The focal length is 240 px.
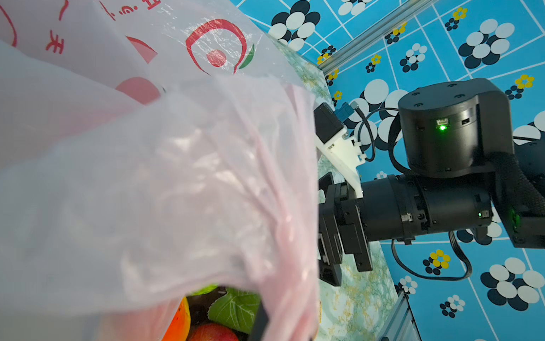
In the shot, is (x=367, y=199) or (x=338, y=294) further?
(x=338, y=294)

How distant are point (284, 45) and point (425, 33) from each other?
16.27 inches

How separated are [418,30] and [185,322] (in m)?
0.850

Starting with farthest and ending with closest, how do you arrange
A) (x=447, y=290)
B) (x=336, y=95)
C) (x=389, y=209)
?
1. (x=336, y=95)
2. (x=447, y=290)
3. (x=389, y=209)

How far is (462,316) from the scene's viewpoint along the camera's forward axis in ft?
2.130

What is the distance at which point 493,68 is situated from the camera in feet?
1.880

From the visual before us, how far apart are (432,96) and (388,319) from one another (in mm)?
595

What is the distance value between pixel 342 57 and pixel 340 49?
2.6 centimetres

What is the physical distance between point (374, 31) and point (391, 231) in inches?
28.47

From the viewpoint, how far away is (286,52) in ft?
2.120

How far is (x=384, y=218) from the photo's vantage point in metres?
0.215

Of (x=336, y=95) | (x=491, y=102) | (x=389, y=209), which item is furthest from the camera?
(x=336, y=95)

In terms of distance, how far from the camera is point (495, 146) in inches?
6.88

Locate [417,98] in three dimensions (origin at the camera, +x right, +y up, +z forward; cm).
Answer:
(11.9, 5.5, 18.9)

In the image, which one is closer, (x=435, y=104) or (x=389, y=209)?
(x=435, y=104)

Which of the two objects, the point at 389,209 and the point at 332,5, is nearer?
the point at 389,209

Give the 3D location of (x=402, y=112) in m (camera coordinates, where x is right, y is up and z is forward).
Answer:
(0.107, 0.045, 0.191)

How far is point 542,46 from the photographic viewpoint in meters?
0.516

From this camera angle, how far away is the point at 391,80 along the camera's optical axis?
0.724 m

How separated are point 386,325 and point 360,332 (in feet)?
0.456

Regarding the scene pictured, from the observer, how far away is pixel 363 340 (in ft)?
1.643

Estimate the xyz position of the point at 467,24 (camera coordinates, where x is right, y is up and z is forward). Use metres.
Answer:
(0.522, 0.364, 0.598)

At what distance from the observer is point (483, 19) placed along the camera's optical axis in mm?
578
